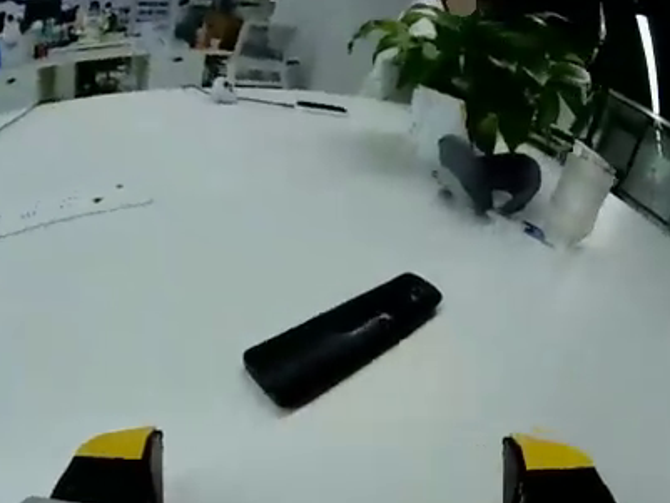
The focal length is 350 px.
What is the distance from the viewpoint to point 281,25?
2273 mm

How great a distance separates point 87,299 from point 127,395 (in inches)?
3.17

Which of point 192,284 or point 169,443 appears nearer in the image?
point 169,443

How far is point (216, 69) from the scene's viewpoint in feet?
6.83

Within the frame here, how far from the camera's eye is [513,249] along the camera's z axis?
379 mm

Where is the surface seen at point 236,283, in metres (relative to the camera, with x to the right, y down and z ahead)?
(-0.068, 0.022, 0.236)

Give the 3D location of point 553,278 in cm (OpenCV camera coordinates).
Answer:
(24.8, 2.9, 34.6)

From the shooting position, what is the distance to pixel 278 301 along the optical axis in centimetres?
23.1

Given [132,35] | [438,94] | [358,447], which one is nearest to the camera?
[358,447]

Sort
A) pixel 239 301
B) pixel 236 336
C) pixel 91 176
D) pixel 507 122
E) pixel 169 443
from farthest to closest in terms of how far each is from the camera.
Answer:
1. pixel 507 122
2. pixel 91 176
3. pixel 239 301
4. pixel 236 336
5. pixel 169 443

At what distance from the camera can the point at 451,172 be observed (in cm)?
42.4

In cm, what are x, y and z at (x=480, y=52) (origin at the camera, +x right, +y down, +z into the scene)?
(20.4, -28.2, 41.2)

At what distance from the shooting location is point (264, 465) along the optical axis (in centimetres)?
13.9

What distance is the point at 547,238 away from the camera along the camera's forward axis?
43.9 centimetres

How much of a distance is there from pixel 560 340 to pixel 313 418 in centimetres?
22.9

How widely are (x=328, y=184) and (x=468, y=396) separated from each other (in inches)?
11.14

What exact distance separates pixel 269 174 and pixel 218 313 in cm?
22.5

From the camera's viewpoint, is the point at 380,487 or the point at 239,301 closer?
the point at 380,487

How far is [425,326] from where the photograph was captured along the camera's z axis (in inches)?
9.47

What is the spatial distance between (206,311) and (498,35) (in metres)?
0.51

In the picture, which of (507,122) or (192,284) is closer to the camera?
(192,284)

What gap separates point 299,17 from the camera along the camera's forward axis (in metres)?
2.48

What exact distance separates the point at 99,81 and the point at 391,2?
8.212 ft
